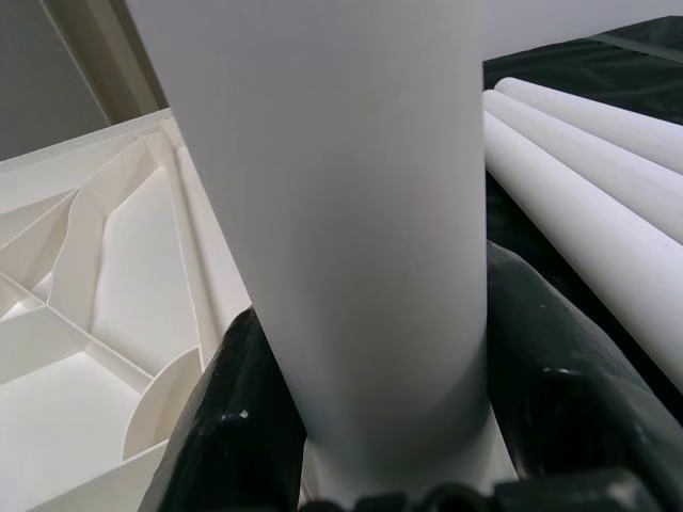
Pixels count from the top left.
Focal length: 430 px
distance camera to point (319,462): 75 mm.
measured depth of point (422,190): 52 mm.
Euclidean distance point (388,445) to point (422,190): 40 mm.
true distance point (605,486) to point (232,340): 55 mm.
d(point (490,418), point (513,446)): 9 mm.
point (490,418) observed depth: 73 mm.
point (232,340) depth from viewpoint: 69 mm.
